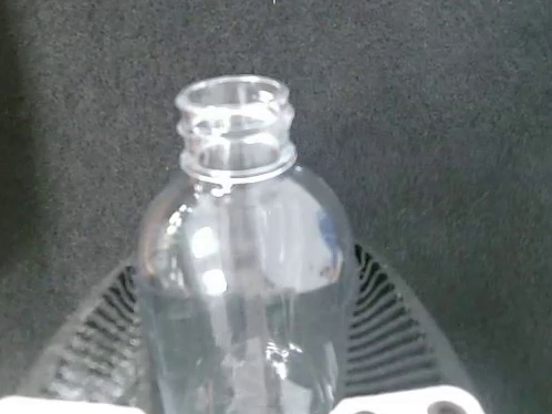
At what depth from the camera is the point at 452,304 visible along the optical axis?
0.578 feet

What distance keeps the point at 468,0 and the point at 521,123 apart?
54mm

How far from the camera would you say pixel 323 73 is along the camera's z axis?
7.62 inches

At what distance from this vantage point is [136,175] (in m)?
0.19

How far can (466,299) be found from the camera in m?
0.18

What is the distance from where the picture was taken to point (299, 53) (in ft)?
0.64

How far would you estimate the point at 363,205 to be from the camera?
18.4 centimetres

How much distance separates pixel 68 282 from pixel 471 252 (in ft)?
0.47

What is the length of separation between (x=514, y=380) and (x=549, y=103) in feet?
0.33

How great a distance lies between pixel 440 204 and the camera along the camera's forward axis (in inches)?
7.20

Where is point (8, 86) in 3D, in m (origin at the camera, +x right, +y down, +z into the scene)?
(-0.105, -0.047, 0.197)

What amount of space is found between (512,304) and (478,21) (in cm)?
10.9

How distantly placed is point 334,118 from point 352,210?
0.04 meters

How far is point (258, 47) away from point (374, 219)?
0.08m

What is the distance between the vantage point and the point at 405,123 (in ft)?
0.62

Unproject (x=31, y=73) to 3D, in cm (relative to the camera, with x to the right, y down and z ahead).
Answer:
(-9.7, -5.3, 19.8)

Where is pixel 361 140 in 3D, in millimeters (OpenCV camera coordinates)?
(32, -25, 188)

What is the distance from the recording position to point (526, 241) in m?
0.18
